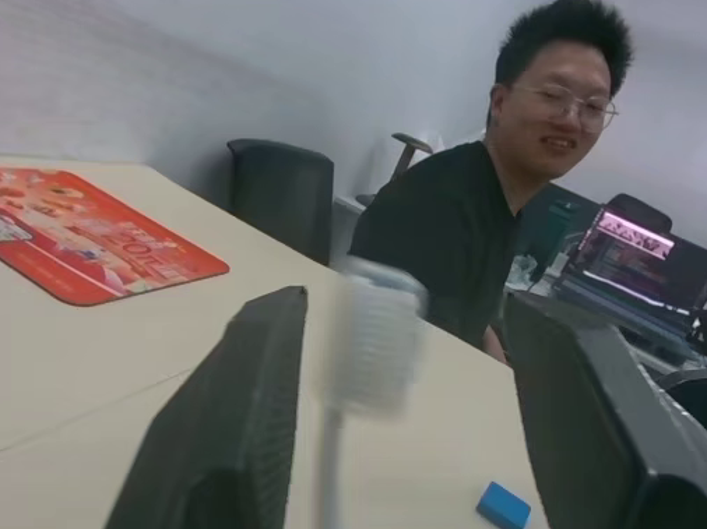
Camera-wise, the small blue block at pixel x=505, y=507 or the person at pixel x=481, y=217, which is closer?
The small blue block.
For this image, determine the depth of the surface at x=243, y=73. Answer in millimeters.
About 1038 millimetres.
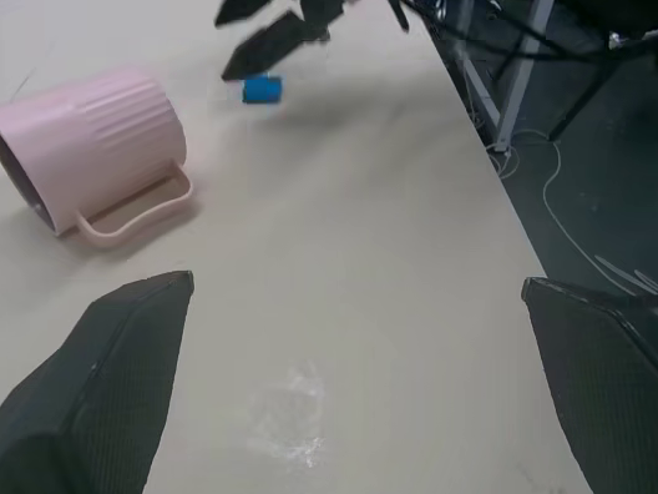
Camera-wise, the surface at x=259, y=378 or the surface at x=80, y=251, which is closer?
The surface at x=259, y=378.
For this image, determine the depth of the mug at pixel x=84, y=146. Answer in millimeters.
About 283 millimetres.
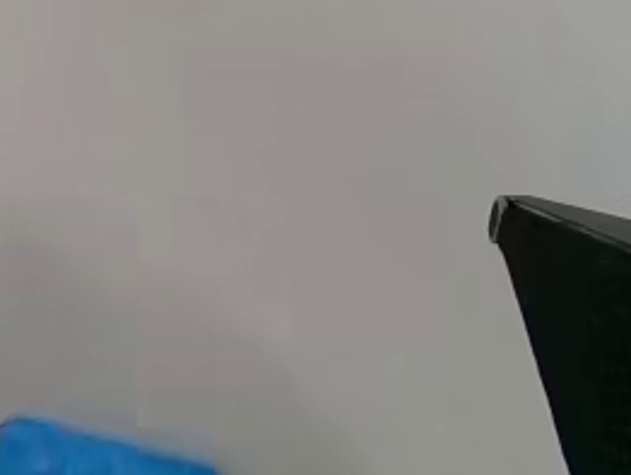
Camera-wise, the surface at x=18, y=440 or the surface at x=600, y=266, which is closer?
The surface at x=600, y=266.
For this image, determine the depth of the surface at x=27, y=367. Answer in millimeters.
About 123 millimetres.
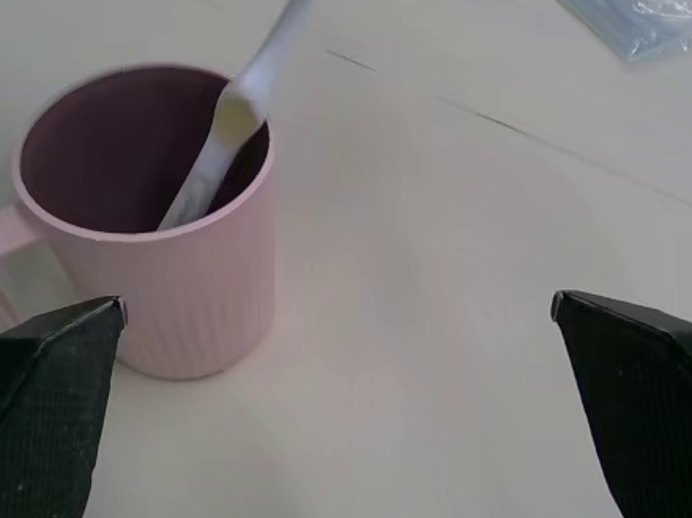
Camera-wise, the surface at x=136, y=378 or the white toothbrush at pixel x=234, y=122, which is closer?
The white toothbrush at pixel x=234, y=122.
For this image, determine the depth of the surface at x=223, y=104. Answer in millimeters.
About 193 millimetres.
